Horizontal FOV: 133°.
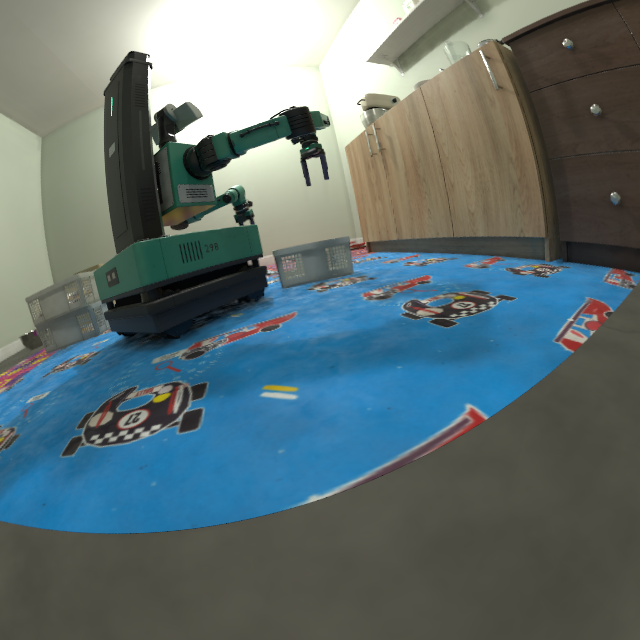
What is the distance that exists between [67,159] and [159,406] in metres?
3.72

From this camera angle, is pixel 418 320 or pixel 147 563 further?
pixel 418 320

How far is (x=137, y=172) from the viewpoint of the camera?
53.7 centimetres

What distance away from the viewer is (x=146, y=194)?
0.57 meters

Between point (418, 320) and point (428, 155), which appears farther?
point (428, 155)

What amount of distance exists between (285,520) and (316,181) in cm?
318.1

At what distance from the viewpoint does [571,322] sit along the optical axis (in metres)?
0.27

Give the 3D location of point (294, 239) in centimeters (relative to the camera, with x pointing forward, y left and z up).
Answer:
(291.5, 27.9, 88.2)

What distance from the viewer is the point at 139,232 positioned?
1.882 ft

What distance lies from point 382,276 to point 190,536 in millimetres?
838

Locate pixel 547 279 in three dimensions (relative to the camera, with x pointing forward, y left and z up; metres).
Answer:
(0.487, -0.536, 0.095)

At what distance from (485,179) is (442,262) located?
365 millimetres

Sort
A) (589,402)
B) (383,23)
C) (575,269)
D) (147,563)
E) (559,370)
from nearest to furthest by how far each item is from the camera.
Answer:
(147,563), (589,402), (559,370), (575,269), (383,23)

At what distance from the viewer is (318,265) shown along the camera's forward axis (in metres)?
0.99

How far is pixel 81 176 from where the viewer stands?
1967 millimetres

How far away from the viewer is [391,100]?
1.44 m

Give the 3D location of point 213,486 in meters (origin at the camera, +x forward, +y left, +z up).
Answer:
(0.165, 0.078, -0.122)

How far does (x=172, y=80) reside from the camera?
1.97 metres

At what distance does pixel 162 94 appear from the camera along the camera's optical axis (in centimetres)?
202.6

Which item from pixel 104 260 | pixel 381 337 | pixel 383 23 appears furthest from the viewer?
pixel 104 260

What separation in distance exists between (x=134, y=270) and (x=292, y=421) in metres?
0.51

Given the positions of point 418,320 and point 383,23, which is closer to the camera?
point 418,320

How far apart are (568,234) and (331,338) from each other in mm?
808
